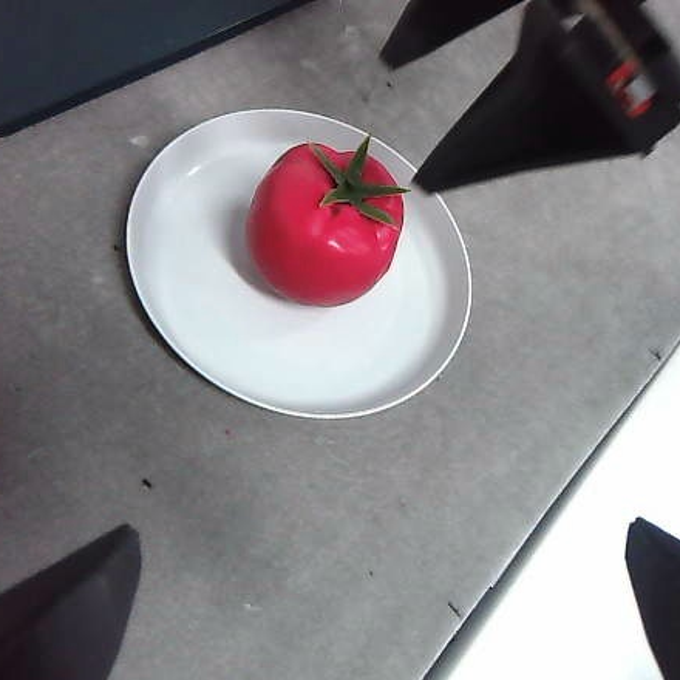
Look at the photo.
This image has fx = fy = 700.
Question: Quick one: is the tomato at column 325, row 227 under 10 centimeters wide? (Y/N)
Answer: Y.

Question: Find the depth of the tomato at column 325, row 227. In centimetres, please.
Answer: Roughly 32.8 centimeters.

